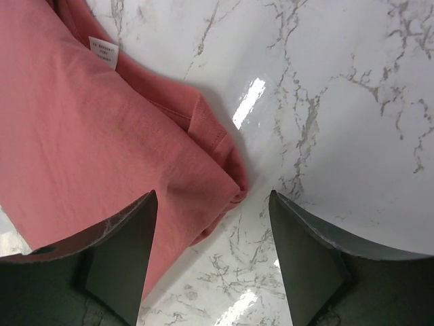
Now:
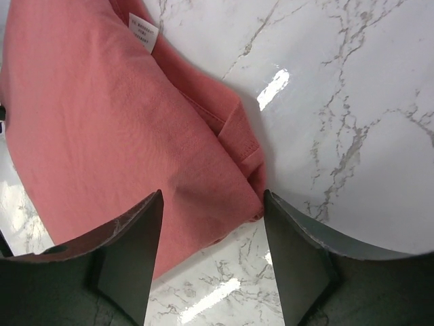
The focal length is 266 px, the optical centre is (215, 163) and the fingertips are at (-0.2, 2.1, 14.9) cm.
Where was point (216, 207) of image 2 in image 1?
[196, 197]
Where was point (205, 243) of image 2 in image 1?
[193, 236]
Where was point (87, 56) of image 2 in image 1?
[53, 81]
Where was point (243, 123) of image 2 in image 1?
[207, 115]
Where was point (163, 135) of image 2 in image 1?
[135, 140]
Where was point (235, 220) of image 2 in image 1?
[216, 206]
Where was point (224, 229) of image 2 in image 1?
[208, 217]
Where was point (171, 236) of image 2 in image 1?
[161, 236]
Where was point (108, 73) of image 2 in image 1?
[75, 93]
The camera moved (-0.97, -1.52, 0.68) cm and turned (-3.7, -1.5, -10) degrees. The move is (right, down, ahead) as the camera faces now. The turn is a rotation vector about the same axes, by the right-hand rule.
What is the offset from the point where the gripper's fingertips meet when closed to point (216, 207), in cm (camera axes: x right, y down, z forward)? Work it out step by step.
Match in image 1: (196, 197)
Lens distortion: small
Corrected for the turn = (196, 197) rotated by (3.7, 1.5, 10) degrees = (199, 177)
Parallax in y = 177 − 207 = -30 px
Pixels from centre = 177 − 163 = 14 px
Depth = (focal length × move down − pixels from centre × move ahead) / parallax = (266 × (-1.52) − 14 × 0.68) / (-30) = (-404.32 − 9.52) / (-30) = -413.84 / (-30) = 13.8 cm
Right of the camera = (x − centre x) × depth / focal length = (216 − 215) × 13.8 / 266 = 0.1 cm
Down from the camera = (y − centre y) × depth / focal length = (207 − 163) × 13.8 / 266 = 2.3 cm
Offset = (right, down, depth) − fingertips = (0.1, 2.3, 13.8) − (-0.2, 2.1, 14.9) = (0.3, 0.2, -1.1) cm
Between the fingers? yes
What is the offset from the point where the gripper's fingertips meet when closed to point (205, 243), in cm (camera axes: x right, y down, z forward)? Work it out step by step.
Match in image 1: (193, 236)
Lens distortion: small
Corrected for the turn = (193, 236) rotated by (3.7, 1.5, 10) degrees = (190, 214)
Parallax in y = 214 − 243 = -29 px
Pixels from centre = 214 − 163 = 51 px
Depth = (focal length × move down − pixels from centre × move ahead) / parallax = (266 × (-1.52) − 51 × 0.68) / (-29) = (-404.32 − 34.68) / (-29) = -439 / (-29) = 15.1 cm
Right of the camera = (x − centre x) × depth / focal length = (205 − 215) × 15.1 / 266 = -0.6 cm
Down from the camera = (y − centre y) × depth / focal length = (243 − 163) × 15.1 / 266 = 4.5 cm
Offset = (right, down, depth) − fingertips = (-0.6, 4.5, 15.1) − (-0.2, 2.1, 14.9) = (-0.4, 2.4, 0.2) cm
Between the fingers? maybe
